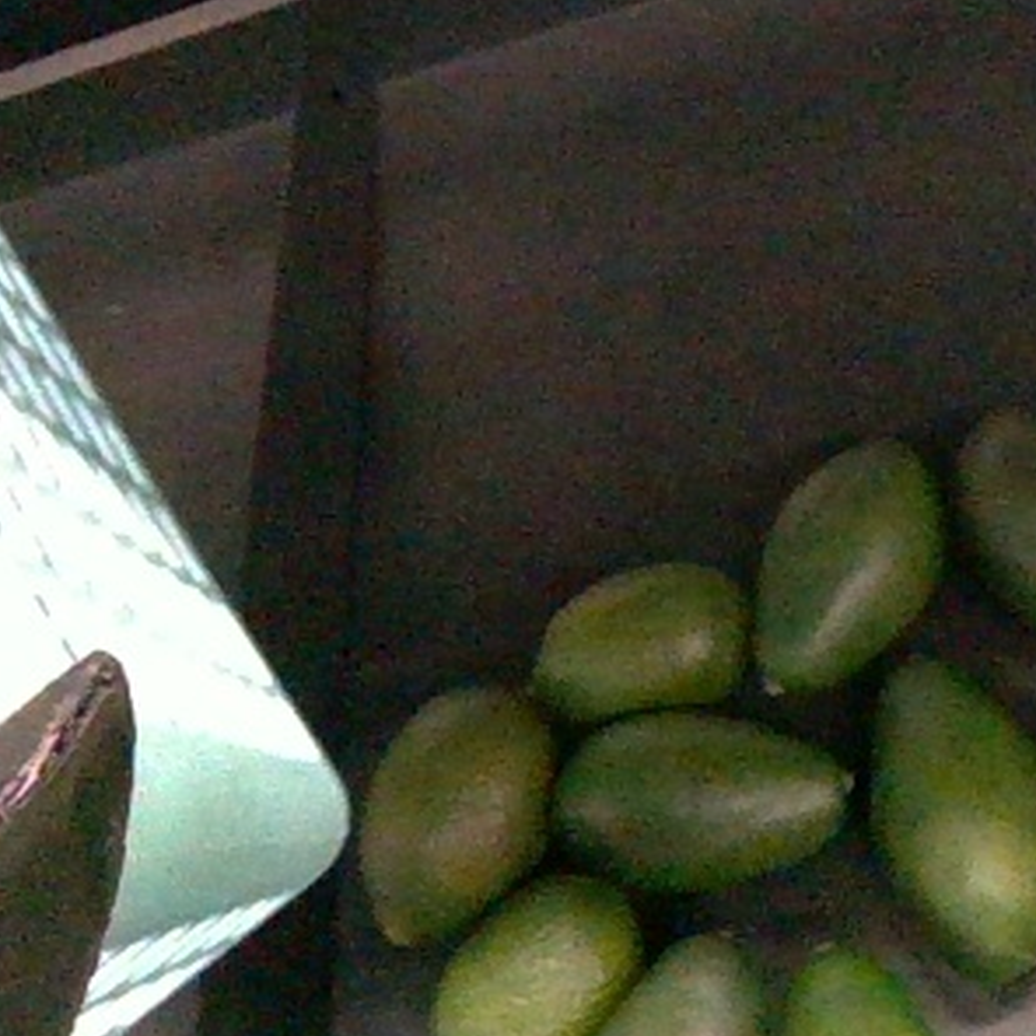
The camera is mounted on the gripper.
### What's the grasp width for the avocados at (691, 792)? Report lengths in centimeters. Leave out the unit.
5.6

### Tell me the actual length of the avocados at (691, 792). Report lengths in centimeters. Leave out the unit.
9.6

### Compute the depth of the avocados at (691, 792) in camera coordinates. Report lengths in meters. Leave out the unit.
0.450

